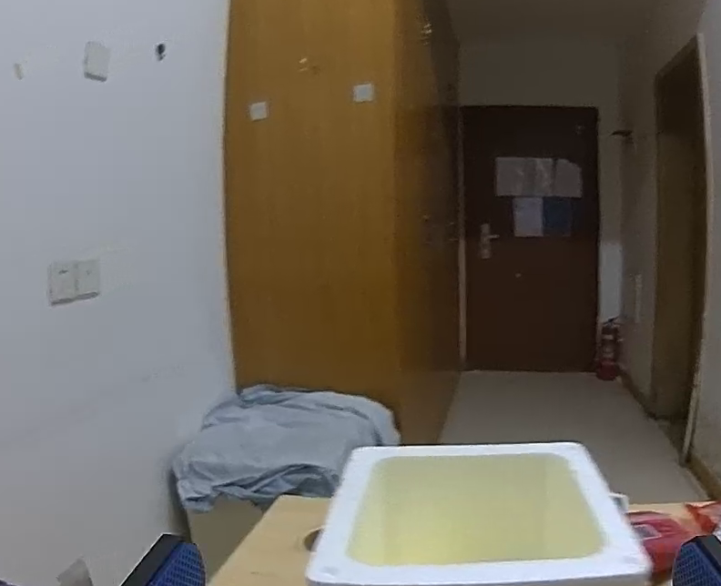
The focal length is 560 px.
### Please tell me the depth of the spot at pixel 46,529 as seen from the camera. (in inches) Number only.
39.1

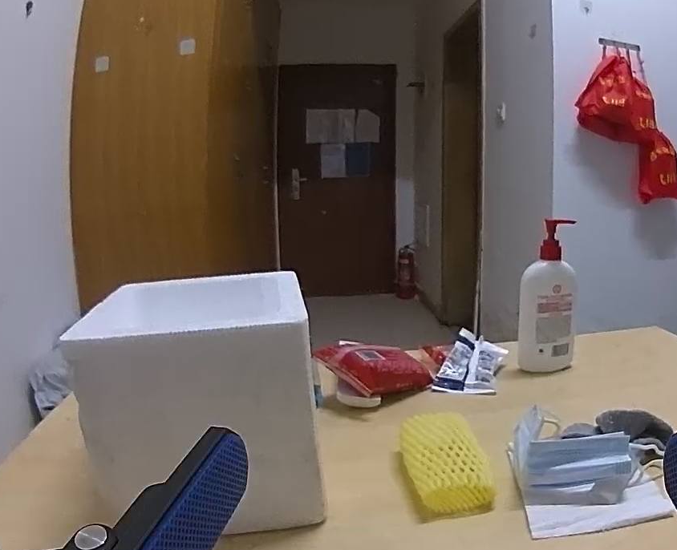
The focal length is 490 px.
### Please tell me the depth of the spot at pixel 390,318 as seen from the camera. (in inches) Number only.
142.4

